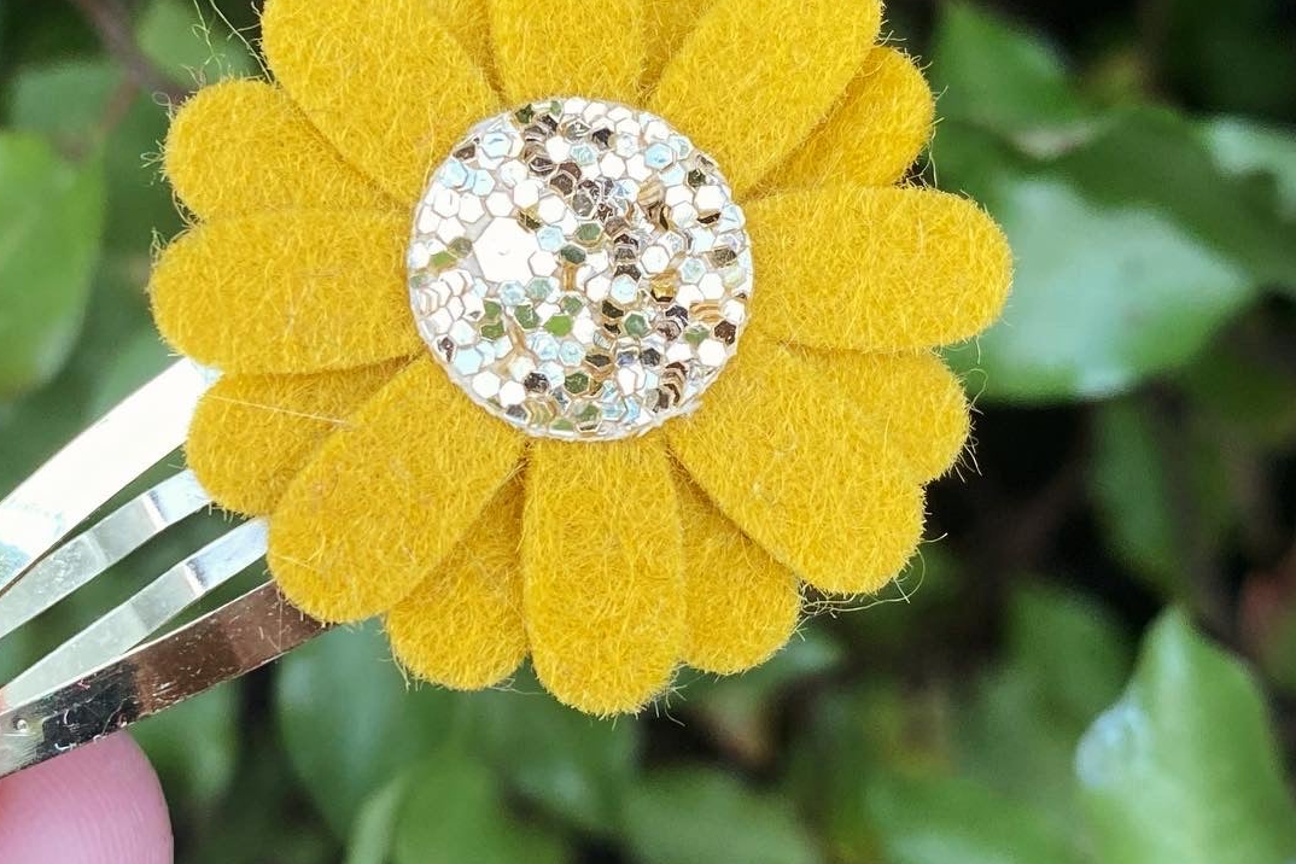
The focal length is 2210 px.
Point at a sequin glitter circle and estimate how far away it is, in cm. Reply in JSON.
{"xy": [581, 270], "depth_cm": 11.6}
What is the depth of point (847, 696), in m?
0.214
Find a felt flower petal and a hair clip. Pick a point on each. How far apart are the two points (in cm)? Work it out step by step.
Felt flower petal: at (602, 570), depth ≈ 11.8 cm
Hair clip: at (500, 330), depth ≈ 11.6 cm
Difference across the image ≈ 1.4 cm
Depth difference = 11.8 − 11.6 = 0.2 cm
Total distance = √(difference across the image² + depth difference²) = √(1.4² + 0.2²) = 1.4 cm
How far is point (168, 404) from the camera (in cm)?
12.4
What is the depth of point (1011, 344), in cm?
16.0
